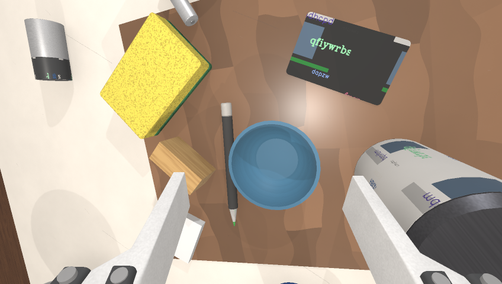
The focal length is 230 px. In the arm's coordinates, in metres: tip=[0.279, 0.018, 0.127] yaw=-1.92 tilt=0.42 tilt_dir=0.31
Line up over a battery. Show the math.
Battery: at (48, 49)
Spot straight below the gripper: (288, 148)
Gap right in the picture ≈ -0.259 m
Gap up in the picture ≈ 0.093 m
Picture right, in the arm's axes = (cos(yaw), sin(yaw)) = (cos(-1.92), sin(-1.92)) = (-0.342, -0.940)
Picture up, in the arm's axes = (-sin(yaw), cos(yaw)) = (0.940, -0.342)
Move = gap right × picture right + gap up × picture up = -0.259 × (-0.342, -0.940) + 0.093 × (0.940, -0.342) = (0.176, 0.212) m
Goal = tip + move = (0.279, 0.018) + (0.176, 0.212) = (0.455, 0.230) m
Length of the move = √(0.176² + 0.212²) = 0.276 m
Lined up before the move (within 0.02 m)? 0.276 ≥ 0.02, so no
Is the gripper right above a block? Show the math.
Block: at (182, 161)
Spot straight below the gripper: (288, 148)
Gap right in the picture ≈ -0.098 m
Gap up in the picture ≈ -0.014 m
Picture right, in the arm's axes = (cos(yaw), sin(yaw)) = (cos(-1.92), sin(-1.92)) = (-0.342, -0.940)
Picture up, in the arm's axes = (-sin(yaw), cos(yaw)) = (0.940, -0.342)
Move = gap right × picture right + gap up × picture up = -0.098 × (-0.342, -0.940) + (-0.014) × (0.940, -0.342) = (0.020, 0.097) m
Goal = tip + move = (0.279, 0.018) + (0.020, 0.097) = (0.299, 0.115) m
Length of the move = √(0.020² + 0.097²) = 0.099 m
Lined up (within 0.02 m)? 0.099 ≥ 0.02, so no
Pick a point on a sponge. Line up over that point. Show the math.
Sponge: at (154, 77)
Spot straight below the gripper: (288, 148)
Gap right in the picture ≈ -0.127 m
Gap up in the picture ≈ 0.065 m
Picture right, in the arm's axes = (cos(yaw), sin(yaw)) = (cos(-1.92), sin(-1.92)) = (-0.342, -0.940)
Picture up, in the arm's axes = (-sin(yaw), cos(yaw)) = (0.940, -0.342)
Move = gap right × picture right + gap up × picture up = -0.127 × (-0.342, -0.940) + 0.065 × (0.940, -0.342) = (0.105, 0.097) m
Goal = tip + move = (0.279, 0.018) + (0.105, 0.097) = (0.384, 0.115) m
Length of the move = √(0.105² + 0.097²) = 0.143 m
Lined up before the move (within 0.02 m)? 0.143 ≥ 0.02, so no
